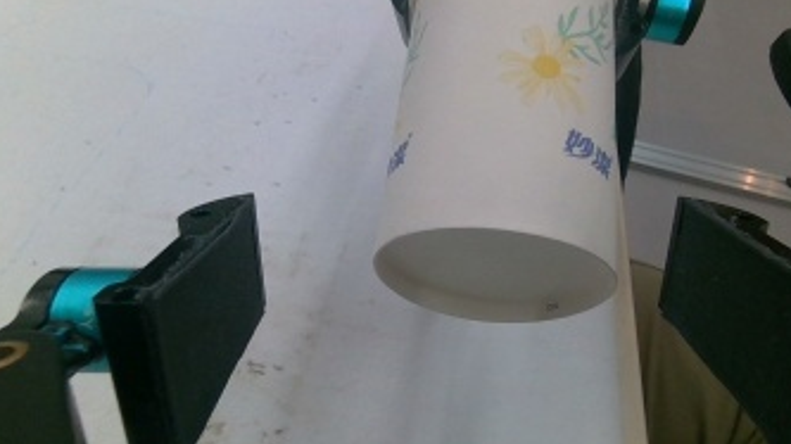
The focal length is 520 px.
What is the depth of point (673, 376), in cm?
34.1
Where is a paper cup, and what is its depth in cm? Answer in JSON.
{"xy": [497, 238], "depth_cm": 9.7}
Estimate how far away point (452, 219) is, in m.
0.097
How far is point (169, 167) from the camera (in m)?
0.302
